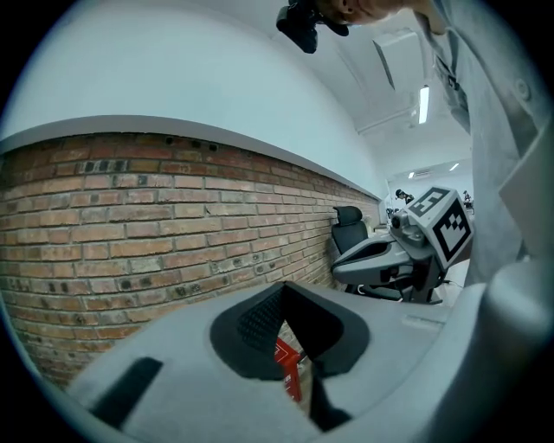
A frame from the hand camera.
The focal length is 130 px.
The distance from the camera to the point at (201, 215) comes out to 469 millimeters.
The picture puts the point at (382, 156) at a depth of 2772 millimeters.
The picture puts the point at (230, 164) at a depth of 571 millimeters.
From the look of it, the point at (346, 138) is 1443 millimeters from the camera.
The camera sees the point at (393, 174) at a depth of 2743 millimeters.
